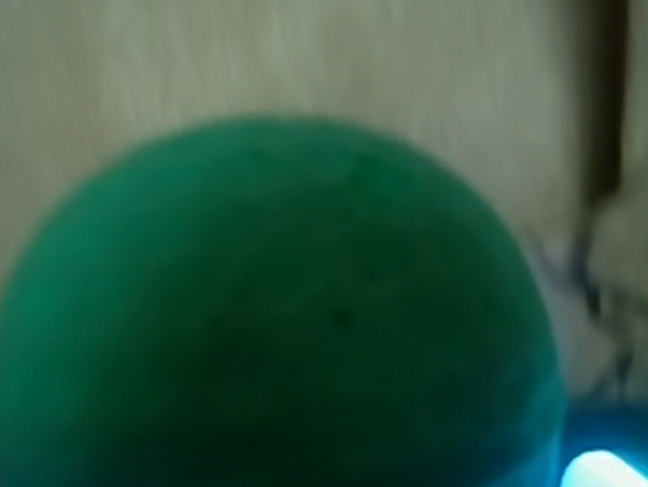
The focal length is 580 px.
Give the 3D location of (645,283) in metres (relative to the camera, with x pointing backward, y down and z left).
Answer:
(-0.063, 0.004, -0.036)

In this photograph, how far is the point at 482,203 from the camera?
60 millimetres

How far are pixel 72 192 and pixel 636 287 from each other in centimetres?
6.1

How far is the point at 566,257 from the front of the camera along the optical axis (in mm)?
62

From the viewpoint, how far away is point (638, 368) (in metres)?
0.065

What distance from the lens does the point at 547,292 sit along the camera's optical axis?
63 mm

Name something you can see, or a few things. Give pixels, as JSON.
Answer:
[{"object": "green ball", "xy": [276, 398]}]

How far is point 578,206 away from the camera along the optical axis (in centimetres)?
6.1

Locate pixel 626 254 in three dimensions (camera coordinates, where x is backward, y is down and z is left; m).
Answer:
(-0.062, 0.001, -0.033)

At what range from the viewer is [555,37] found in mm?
59

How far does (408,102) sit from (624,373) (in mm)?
40

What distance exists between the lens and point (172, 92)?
5.9cm

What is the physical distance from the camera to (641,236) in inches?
2.42
